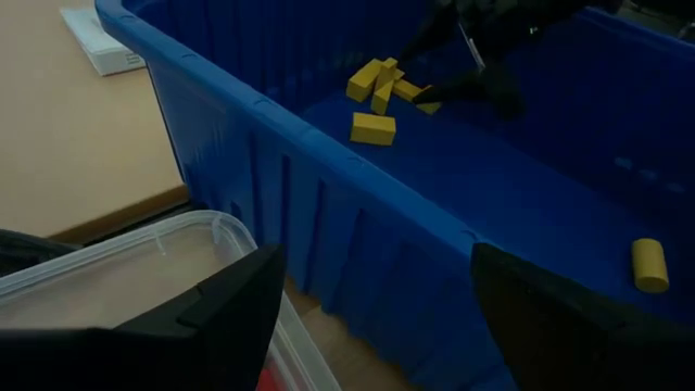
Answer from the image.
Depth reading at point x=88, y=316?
226 mm.

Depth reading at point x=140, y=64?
603 mm.

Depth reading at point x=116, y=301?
232 mm.

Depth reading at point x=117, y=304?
234 mm.

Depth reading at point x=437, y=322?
214 mm.

